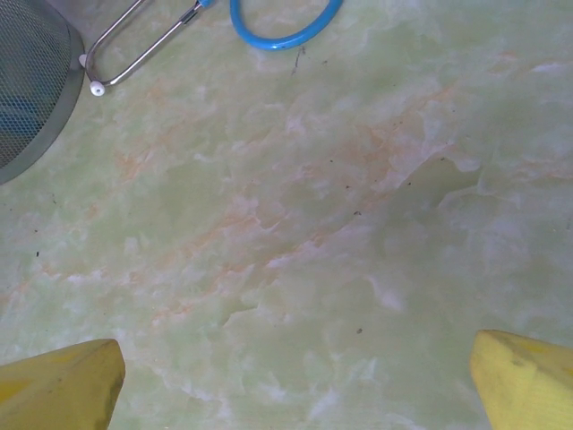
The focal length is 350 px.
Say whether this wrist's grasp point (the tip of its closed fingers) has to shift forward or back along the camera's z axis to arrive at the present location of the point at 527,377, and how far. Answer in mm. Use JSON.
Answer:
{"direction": "back", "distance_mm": 22}

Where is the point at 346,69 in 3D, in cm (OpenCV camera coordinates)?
(4.2, -10.7, 25.5)

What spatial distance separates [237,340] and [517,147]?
0.686ft

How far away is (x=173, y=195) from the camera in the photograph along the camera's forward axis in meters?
0.274

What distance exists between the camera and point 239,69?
0.287 metres

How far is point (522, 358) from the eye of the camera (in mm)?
72

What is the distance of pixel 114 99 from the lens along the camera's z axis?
327mm

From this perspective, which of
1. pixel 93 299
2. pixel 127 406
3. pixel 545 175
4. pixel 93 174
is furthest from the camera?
pixel 93 174

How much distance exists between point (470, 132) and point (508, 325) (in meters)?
0.115

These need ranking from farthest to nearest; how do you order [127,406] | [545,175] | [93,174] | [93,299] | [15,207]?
[15,207]
[93,174]
[93,299]
[127,406]
[545,175]

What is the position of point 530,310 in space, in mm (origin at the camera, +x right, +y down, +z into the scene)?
(127, 50, 181)

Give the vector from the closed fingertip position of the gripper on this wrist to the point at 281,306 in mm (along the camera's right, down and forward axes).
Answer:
(-6, 22, 130)

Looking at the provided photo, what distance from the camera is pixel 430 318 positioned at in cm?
19.4

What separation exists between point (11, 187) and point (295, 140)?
29.3cm

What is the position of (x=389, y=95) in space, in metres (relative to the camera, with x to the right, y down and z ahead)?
(0.069, -0.083, 0.239)

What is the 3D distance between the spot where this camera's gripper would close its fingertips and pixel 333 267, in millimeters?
129

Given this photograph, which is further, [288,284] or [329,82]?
[329,82]

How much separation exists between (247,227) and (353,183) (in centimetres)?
7.9

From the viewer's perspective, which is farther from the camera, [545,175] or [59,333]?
[59,333]

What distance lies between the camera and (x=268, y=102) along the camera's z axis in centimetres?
26.9

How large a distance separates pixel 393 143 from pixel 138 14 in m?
0.297

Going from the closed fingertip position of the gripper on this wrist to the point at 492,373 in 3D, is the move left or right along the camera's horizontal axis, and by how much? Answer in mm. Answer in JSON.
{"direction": "right", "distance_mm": 47}

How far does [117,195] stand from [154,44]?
5.83 inches

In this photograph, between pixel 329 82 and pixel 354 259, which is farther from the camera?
pixel 329 82

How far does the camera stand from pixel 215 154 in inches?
10.71

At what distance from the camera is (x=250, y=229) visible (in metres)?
0.245

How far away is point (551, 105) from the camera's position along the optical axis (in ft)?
0.670
